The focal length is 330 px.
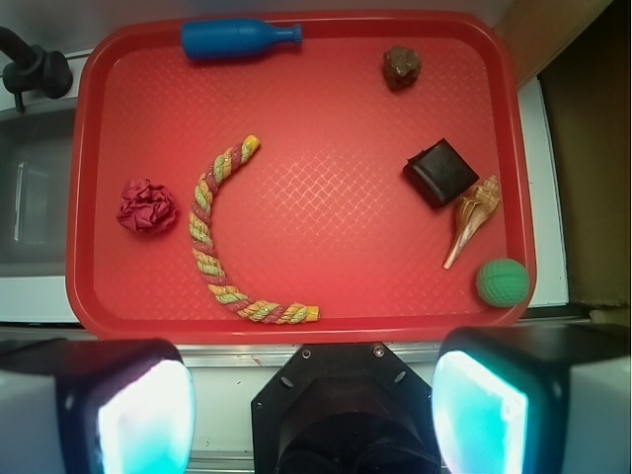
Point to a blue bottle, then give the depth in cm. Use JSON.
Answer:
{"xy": [238, 40], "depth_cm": 28.9}

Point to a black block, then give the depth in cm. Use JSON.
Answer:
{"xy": [441, 173], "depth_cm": 27.1}

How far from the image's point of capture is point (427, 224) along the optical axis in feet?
0.960

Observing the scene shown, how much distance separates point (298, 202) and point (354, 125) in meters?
0.090

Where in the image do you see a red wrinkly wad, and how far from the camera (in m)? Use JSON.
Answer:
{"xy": [144, 206], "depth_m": 0.273}

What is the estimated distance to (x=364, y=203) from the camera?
11.62 inches

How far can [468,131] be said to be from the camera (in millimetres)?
300

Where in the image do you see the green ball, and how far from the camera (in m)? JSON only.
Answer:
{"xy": [503, 281], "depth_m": 0.254}

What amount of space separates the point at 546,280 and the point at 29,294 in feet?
1.597

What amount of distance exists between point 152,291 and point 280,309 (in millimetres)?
116

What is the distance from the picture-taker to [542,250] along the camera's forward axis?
29.3 cm

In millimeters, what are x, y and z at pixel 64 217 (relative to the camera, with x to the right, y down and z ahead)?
(-223, -23, 296)

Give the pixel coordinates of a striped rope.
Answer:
(200, 237)

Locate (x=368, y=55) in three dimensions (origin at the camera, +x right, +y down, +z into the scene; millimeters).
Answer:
(67, -181, 309)

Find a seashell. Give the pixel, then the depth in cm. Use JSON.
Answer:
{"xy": [473, 218], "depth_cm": 27.4}

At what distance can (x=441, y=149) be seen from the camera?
0.273 metres

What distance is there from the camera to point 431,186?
0.272m

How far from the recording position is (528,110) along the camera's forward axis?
1.002ft

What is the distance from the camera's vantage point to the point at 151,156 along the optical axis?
0.298 metres

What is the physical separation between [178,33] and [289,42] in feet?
0.354
